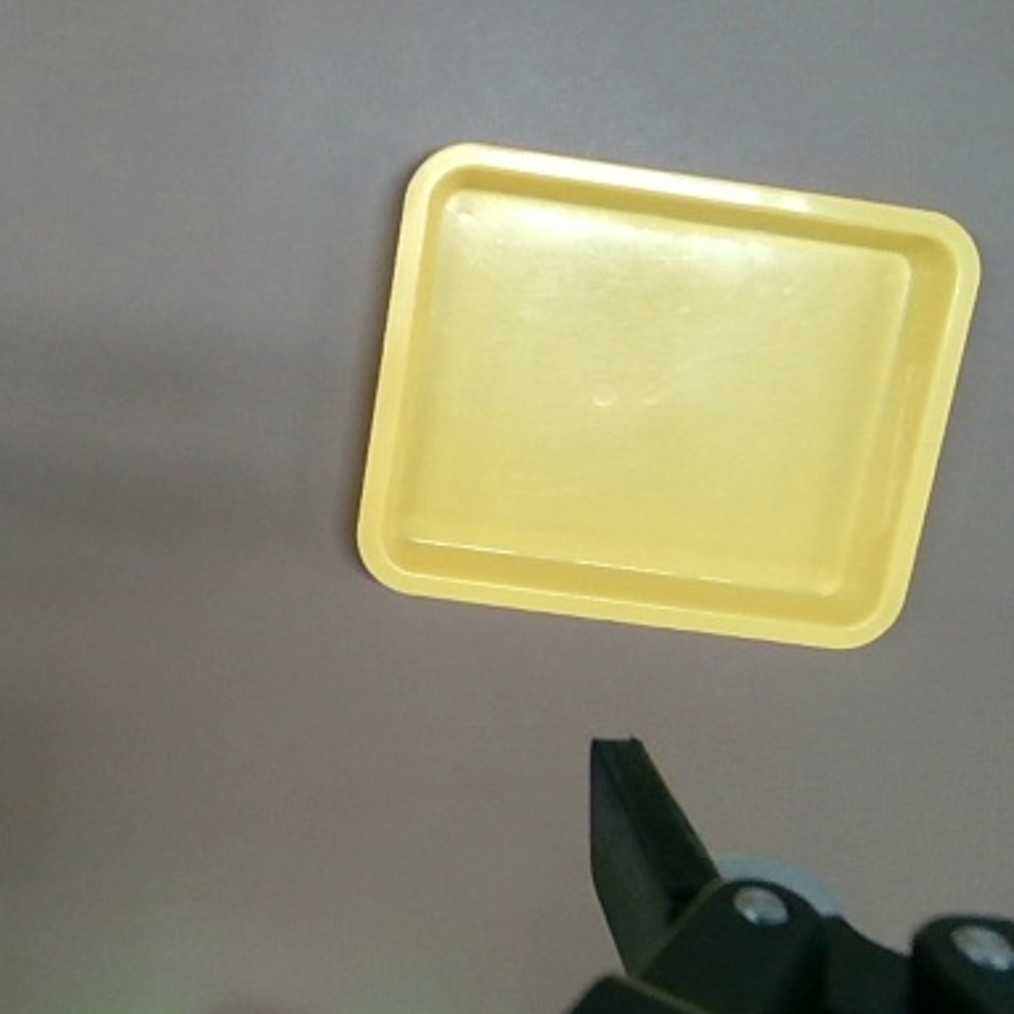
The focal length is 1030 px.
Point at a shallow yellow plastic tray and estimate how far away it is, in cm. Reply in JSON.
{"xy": [665, 390], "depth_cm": 61.7}
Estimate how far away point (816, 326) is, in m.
0.61
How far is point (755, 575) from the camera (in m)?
0.64
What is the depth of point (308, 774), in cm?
65.6
